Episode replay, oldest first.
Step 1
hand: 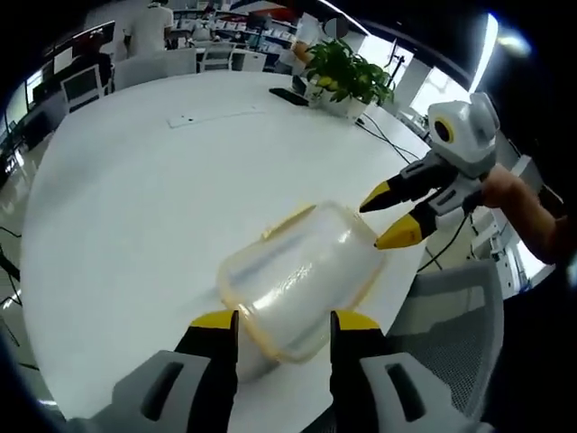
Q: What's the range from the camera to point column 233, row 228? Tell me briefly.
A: Maybe 9.8 inches.
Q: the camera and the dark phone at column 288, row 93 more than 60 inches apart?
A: no
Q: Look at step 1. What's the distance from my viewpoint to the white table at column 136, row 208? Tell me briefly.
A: 8.4 inches or so.
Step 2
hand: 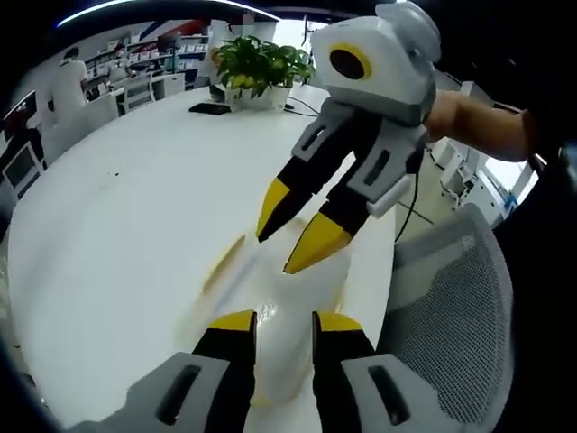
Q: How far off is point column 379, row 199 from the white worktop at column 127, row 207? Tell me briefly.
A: They're about 14.4 inches apart.
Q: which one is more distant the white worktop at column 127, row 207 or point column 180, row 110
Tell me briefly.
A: Point column 180, row 110, I'd say.
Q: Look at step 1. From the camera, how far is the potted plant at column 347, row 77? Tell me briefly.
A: About 20.6 inches from the camera.
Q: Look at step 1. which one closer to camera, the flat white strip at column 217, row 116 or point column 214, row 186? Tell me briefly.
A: Should be point column 214, row 186.
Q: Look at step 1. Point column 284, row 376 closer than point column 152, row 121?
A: yes
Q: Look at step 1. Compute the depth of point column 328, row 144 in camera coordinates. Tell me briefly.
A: The depth is 18.7 inches.
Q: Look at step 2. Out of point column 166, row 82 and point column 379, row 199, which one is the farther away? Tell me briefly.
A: Point column 166, row 82 is the more distant one.
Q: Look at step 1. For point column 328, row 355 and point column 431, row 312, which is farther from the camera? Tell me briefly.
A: Looks like point column 431, row 312.
